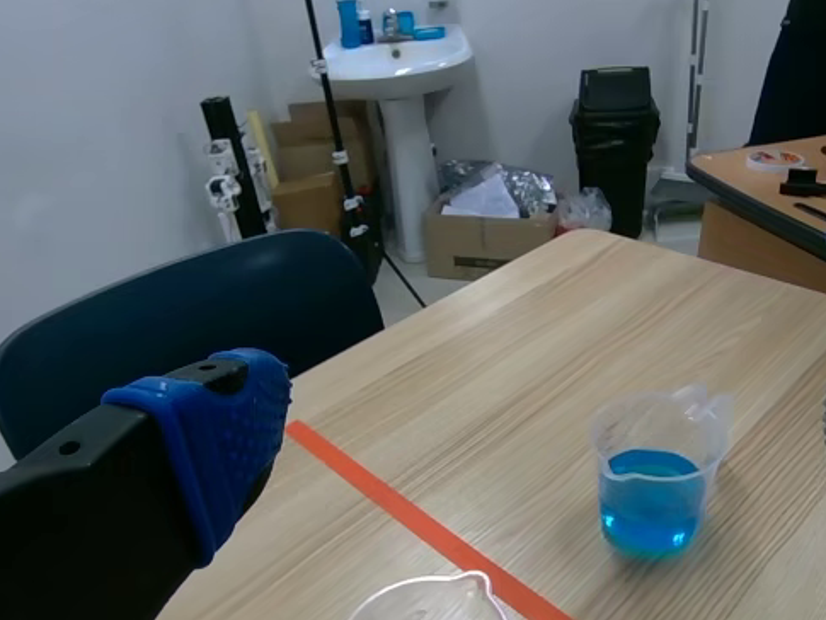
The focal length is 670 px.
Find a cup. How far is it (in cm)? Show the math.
Pixel: (661, 445)
Endpoints: (661, 394), (661, 557)
Size in pixels = 557 - 394 = 163 px
Physical size ≈ 12.0 cm
Depth = focal length · physical size / size in pixels = 670 · 12.0 / 163 = 49.3 cm
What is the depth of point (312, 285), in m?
0.858
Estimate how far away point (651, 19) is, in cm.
273.4
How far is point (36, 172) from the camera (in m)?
1.308
